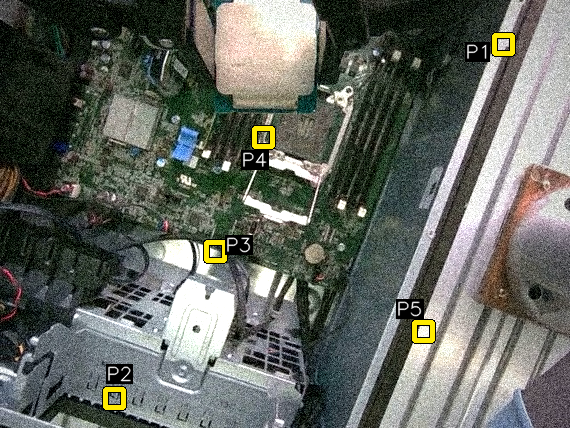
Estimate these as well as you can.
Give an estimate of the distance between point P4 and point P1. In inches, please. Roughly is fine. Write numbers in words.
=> Eight inches
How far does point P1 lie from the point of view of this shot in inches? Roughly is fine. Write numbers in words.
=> Eight inches
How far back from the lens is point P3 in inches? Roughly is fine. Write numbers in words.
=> Fourteen inches
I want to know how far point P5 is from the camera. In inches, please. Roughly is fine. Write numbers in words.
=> Fifteen inches
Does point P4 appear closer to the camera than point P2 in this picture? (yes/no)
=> No
